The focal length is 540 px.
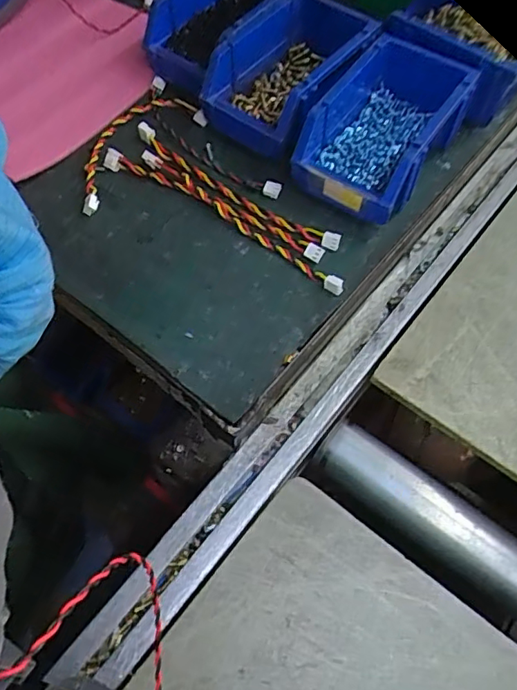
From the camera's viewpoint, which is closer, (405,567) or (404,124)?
(405,567)

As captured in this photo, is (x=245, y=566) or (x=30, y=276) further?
(x=245, y=566)

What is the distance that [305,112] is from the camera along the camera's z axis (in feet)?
1.728

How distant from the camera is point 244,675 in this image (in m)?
0.348

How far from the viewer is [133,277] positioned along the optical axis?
18.76 inches

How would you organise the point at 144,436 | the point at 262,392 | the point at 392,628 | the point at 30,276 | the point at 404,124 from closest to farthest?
the point at 30,276 < the point at 392,628 < the point at 262,392 < the point at 404,124 < the point at 144,436

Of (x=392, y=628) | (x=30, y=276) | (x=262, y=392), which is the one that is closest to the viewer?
(x=30, y=276)

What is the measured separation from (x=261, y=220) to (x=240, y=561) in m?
0.294

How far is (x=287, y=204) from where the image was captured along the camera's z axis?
1.688 ft

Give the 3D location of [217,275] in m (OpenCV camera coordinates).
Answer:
(-0.036, -0.061, 0.481)

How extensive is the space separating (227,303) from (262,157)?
16.3 centimetres

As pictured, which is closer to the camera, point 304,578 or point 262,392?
point 304,578

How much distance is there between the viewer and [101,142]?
0.537m

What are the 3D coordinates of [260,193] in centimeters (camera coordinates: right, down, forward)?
(0.2, -14.7, 52.8)

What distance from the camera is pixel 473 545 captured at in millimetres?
403

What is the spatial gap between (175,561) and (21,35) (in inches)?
23.63

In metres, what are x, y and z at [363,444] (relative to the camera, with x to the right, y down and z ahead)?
(0.084, 0.080, 0.437)

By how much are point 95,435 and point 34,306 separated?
614mm

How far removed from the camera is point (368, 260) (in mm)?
484

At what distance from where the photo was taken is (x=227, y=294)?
47.1cm

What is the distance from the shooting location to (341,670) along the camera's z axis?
350 millimetres

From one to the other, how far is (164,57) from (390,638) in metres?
0.568

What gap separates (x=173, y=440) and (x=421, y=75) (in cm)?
56.5
